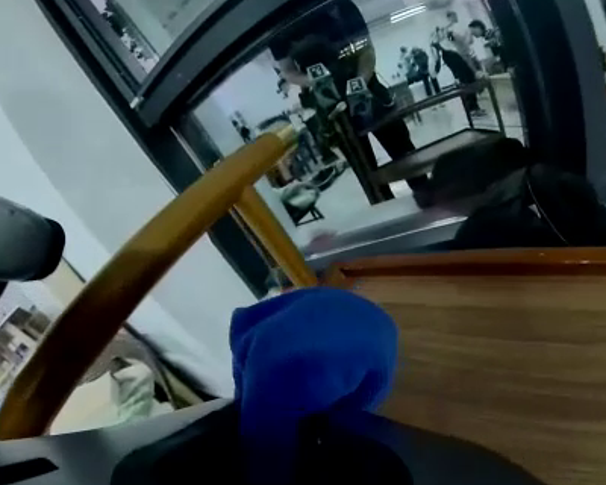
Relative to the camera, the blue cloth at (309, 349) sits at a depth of 8 centimetres.
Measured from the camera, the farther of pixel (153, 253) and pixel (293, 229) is pixel (293, 229).
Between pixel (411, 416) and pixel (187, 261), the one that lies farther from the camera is pixel (187, 261).
